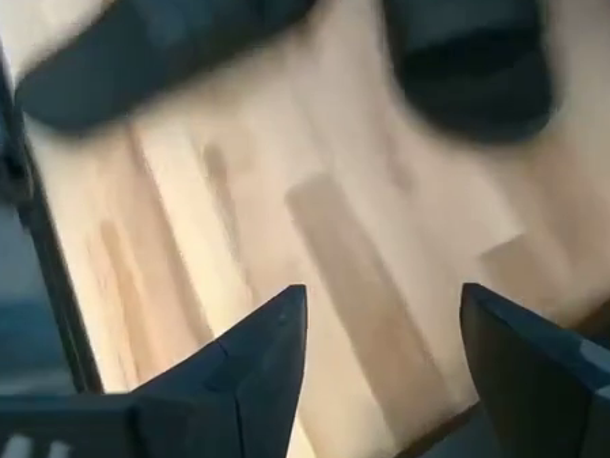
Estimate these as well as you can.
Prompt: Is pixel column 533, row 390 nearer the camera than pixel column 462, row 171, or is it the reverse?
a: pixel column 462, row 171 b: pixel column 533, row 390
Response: b

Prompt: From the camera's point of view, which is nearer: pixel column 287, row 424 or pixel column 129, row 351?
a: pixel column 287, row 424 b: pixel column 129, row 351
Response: a

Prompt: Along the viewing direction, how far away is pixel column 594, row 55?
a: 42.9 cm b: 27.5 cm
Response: b

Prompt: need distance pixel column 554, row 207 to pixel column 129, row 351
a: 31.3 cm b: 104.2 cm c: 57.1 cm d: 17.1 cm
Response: a

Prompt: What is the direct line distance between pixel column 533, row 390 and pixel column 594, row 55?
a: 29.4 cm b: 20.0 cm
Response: a

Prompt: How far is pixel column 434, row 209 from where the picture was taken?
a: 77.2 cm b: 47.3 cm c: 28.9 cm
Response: c

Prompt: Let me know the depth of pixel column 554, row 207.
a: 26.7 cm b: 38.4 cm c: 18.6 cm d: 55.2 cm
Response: a

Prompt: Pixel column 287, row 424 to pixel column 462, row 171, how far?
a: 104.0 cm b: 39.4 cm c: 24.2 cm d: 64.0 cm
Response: c

